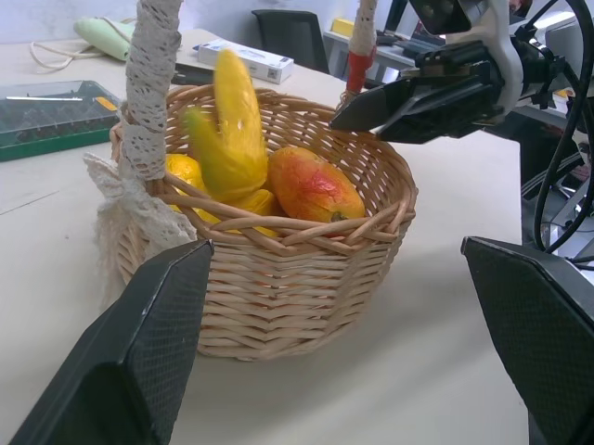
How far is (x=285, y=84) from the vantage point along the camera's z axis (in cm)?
71.3

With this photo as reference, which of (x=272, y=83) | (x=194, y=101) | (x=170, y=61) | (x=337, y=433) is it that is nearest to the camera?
(x=170, y=61)

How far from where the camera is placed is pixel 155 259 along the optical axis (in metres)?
0.08

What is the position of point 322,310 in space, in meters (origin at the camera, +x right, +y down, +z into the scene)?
(0.015, 0.049, 0.209)

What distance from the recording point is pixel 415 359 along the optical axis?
259mm

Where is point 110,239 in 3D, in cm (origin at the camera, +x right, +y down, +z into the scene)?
(-9.2, 0.8, 18.3)

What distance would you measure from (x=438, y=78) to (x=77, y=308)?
27.5 centimetres

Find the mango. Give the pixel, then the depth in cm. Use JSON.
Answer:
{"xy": [315, 184], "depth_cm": 22.7}

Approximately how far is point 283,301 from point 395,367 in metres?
0.11

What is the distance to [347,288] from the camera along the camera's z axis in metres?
0.21

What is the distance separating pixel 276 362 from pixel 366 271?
0.278 feet

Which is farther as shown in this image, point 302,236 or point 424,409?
point 424,409

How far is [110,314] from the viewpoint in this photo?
0.06 metres

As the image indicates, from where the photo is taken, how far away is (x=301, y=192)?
0.23 meters

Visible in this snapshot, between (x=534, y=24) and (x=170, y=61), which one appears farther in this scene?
(x=534, y=24)

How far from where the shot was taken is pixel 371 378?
0.24m

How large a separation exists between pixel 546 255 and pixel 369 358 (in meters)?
0.20

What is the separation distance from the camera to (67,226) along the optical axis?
28.7 centimetres
